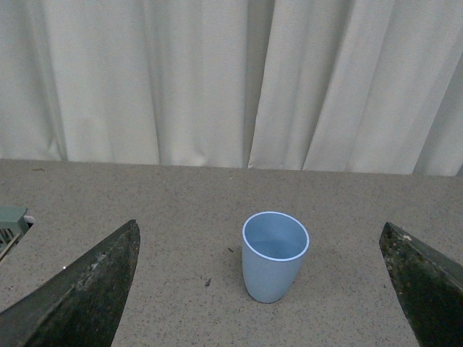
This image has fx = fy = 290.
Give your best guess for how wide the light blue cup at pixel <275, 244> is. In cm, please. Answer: 7.2cm.
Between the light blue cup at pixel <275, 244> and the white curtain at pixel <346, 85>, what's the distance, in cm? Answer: 35.0cm.
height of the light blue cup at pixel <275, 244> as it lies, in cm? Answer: 10.5cm.
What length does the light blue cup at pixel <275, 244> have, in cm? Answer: 11.5cm.
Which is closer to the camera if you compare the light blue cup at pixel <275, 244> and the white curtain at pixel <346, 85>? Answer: The light blue cup.
